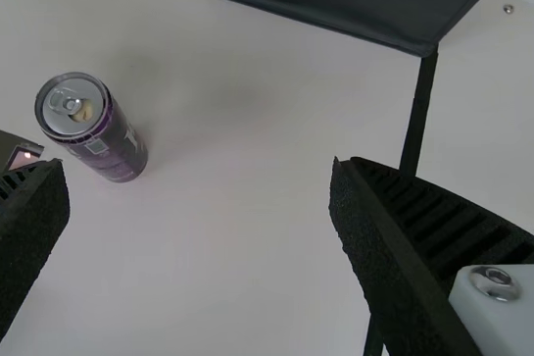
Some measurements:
Q: Is it accurate to tell a viewer of this photo that the black strip at pixel (410,157) sits on the right side of the can at pixel (79,115)?
A: yes
Q: For the longest reach from an image edge to the black strip at pixel (410,157), should the arm enter from the right or left edge?
A: left
Q: By the rule that equal-sized things look smaller with distance, which of two equal-sized objects at these positions would seem smallest, the can at pixel (79,115) or the black strip at pixel (410,157)?
A: the black strip
Q: To bring the can at pixel (79,115) to the middle of the view, should the image content be dragged right or left?
A: right
